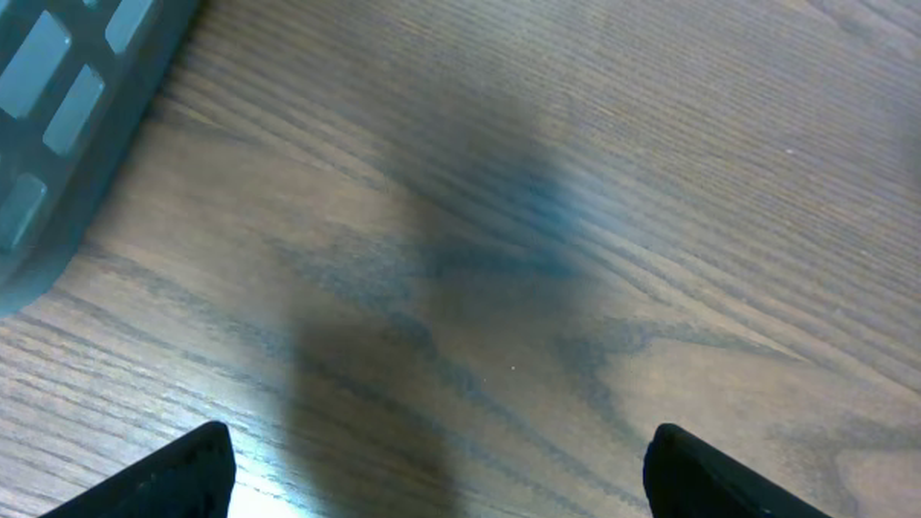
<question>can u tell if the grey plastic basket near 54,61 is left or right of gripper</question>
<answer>left</answer>
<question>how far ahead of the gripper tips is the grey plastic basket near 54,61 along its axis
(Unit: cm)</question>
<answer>7.3</answer>
